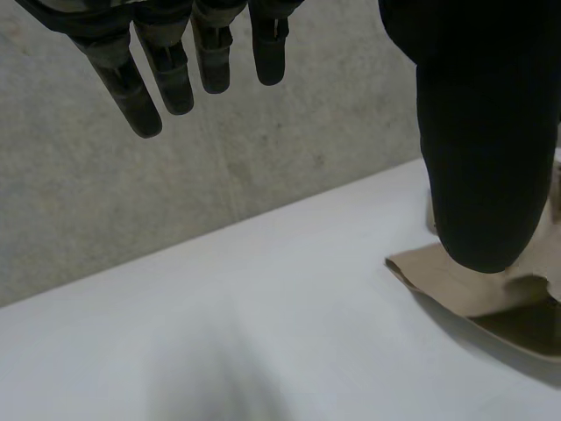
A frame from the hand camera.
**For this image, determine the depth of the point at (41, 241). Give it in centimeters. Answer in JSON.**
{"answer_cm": 58}

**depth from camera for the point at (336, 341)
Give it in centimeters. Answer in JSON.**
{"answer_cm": 36}

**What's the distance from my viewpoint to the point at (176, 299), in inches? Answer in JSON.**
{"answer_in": 19}

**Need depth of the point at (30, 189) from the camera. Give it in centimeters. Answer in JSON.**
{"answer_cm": 56}

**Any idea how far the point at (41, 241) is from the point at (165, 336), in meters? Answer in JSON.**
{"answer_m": 0.33}

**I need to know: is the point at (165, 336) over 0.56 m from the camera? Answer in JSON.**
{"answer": false}

